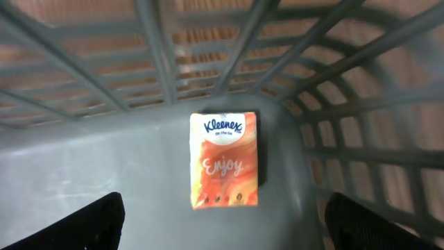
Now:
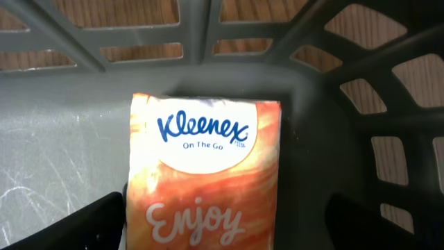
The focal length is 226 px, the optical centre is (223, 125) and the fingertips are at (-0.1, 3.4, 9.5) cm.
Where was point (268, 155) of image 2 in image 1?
[251, 136]
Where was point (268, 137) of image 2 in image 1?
[251, 128]
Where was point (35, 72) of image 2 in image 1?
[143, 108]
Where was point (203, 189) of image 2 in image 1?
[225, 151]
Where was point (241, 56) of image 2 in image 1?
[235, 92]
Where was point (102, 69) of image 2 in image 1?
[172, 103]
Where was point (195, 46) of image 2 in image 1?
[218, 88]
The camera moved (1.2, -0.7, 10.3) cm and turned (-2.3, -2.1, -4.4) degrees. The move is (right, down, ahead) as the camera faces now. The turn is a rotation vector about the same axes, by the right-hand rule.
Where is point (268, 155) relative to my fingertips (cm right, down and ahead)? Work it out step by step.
Match in image 1: (251, 136)
Lens distortion: small
Without the rotation = (251, 136) rotated by (2.3, 2.1, 4.4) degrees = (259, 129)
Parallax in y = 129 - 155 = -26 px
Pixels from centre = 129 - 125 = 4 px
Depth = (focal length * move down - pixels from centre * move ahead) / parallax = (226 * (-0.7) - 4 * 10.3) / (-26) = (-158.2 - 41.2) / (-26) = -199.4 / (-26) = 7.7 cm
Right of the camera = (x - centre x) * depth / focal length = (268 - 223) * 7.7 / 226 = 1.5 cm
Down from the camera = (y - centre y) * depth / focal length = (155 - 125) * 7.7 / 226 = 1.0 cm
From the fingertips = (right, down, depth) - fingertips = (1.5, 1.0, 7.7) - (-0.1, 3.4, 9.5) = (1.6, -2.4, -1.8) cm
If I closed now, would that point be between the fingertips? no
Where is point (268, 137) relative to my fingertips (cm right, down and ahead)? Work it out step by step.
Match in image 1: (251, 128)
Lens distortion: small
Without the rotation = (251, 128) rotated by (2.3, 2.1, 4.4) degrees = (259, 121)
Parallax in y = 121 - 137 = -16 px
Pixels from centre = 121 - 125 = -4 px
Depth = (focal length * move down - pixels from centre * move ahead) / parallax = (226 * (-0.7) - (-4) * 10.3) / (-16) = (-158.2 - (-41.2)) / (-16) = -117 / (-16) = 7.3 cm
Right of the camera = (x - centre x) * depth / focal length = (268 - 223) * 7.3 / 226 = 1.5 cm
Down from the camera = (y - centre y) * depth / focal length = (137 - 125) * 7.3 / 226 = 0.4 cm
From the fingertips = (right, down, depth) - fingertips = (1.5, 0.4, 7.3) - (-0.1, 3.4, 9.5) = (1.6, -3.0, -2.2) cm
If I closed now, would that point be between the fingertips? no
